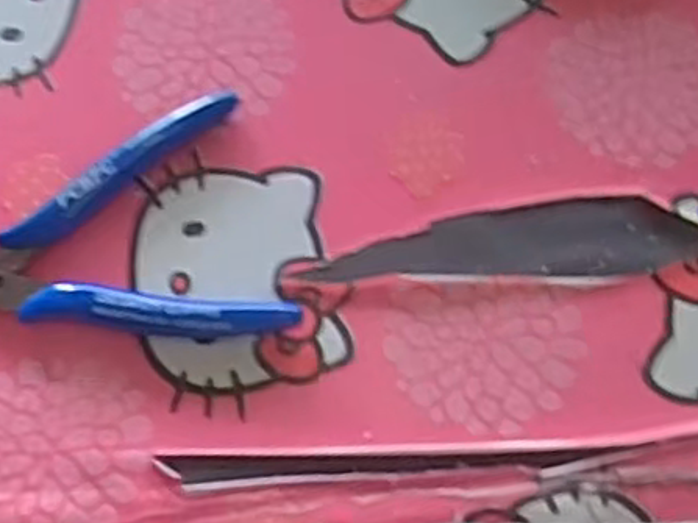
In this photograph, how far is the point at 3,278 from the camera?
335 mm

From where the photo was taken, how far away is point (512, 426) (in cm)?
33.6

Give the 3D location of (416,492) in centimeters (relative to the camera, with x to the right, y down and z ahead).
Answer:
(2.1, 7.4, 33.0)

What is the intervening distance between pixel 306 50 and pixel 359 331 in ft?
0.36

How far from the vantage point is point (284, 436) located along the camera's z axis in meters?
0.33

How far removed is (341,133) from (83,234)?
0.326 feet

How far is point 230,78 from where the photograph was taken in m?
0.36

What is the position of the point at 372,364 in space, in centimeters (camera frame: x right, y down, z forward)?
(0.8, 3.4, 34.0)

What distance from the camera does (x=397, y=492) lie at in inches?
12.99

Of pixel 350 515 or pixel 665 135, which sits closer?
pixel 350 515

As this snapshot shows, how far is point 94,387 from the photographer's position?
0.33 metres

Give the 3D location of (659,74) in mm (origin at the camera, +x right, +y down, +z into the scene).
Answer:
(116, -70, 369)

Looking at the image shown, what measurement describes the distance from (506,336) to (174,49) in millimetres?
161

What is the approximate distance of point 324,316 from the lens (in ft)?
1.13

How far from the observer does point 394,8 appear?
1.230 ft

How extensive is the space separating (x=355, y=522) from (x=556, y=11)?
203mm

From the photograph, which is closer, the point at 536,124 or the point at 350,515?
the point at 350,515

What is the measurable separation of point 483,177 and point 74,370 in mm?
158

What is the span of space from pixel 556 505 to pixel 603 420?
0.03 metres

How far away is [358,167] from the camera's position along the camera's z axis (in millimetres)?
358
